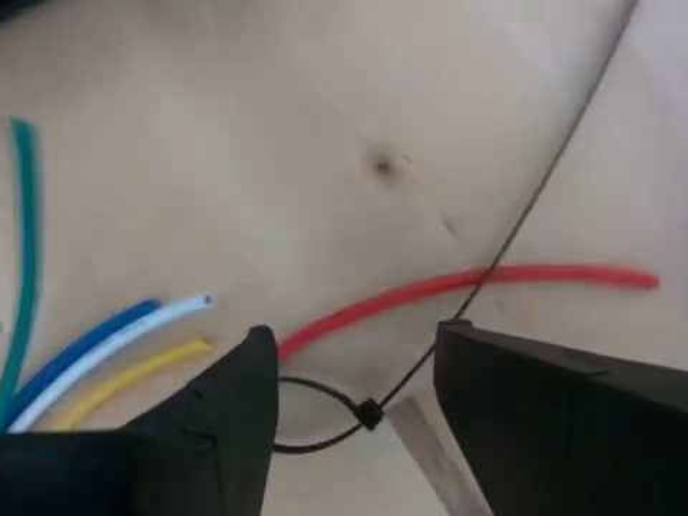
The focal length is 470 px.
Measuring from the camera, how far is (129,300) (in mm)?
136

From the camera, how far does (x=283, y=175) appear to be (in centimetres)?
13.4

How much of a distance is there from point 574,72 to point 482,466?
107mm

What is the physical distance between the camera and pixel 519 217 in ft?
0.428

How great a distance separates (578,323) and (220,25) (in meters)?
0.134

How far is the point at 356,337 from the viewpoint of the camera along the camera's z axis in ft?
0.434

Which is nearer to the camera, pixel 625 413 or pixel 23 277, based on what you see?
pixel 625 413

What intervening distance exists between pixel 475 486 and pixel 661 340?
6.4 cm

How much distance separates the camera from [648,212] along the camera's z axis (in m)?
0.128

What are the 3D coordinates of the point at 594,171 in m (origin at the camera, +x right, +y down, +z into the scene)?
(0.068, -0.024, 0.129)

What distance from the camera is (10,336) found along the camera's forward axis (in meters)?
0.138

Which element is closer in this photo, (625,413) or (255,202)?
(625,413)

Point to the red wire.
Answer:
[467,284]

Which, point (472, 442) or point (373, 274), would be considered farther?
point (373, 274)

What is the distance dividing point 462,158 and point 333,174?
0.120 feet

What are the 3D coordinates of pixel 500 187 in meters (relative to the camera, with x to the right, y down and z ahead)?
(0.043, -0.020, 0.131)

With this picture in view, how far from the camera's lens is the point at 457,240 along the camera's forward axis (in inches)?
5.17

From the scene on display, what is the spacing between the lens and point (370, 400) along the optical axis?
132mm
